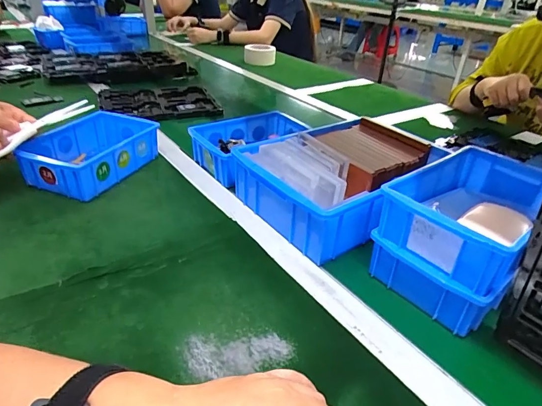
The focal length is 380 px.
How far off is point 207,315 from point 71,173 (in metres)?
0.30

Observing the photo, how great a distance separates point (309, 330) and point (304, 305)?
3.3 centimetres

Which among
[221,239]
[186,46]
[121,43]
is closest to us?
[221,239]

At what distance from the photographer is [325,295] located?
42.3 cm

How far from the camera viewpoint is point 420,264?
0.39 metres

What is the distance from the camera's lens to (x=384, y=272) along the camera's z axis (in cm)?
43.2

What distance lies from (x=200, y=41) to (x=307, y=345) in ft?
5.54

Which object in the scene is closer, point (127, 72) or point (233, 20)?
point (127, 72)

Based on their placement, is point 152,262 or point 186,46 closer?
point 152,262

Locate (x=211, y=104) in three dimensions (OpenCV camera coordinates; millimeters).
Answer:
(-149, -248, 943)

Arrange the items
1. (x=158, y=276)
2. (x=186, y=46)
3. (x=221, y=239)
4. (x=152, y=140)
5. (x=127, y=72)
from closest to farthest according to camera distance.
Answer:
(x=158, y=276), (x=221, y=239), (x=152, y=140), (x=127, y=72), (x=186, y=46)

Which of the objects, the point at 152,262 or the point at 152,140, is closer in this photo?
the point at 152,262

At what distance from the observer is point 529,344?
0.36 meters

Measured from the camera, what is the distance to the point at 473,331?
0.39 meters

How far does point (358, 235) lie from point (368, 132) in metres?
0.23

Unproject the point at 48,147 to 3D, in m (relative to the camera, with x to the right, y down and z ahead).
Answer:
(-0.349, -0.086, 0.583)

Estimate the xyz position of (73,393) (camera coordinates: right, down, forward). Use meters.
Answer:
(-0.125, 0.121, 0.235)

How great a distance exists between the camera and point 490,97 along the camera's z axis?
831 millimetres

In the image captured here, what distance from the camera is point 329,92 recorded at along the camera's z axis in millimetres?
1156

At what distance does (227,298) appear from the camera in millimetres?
411

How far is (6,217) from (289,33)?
1.58 metres

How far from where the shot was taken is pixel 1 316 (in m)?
0.37
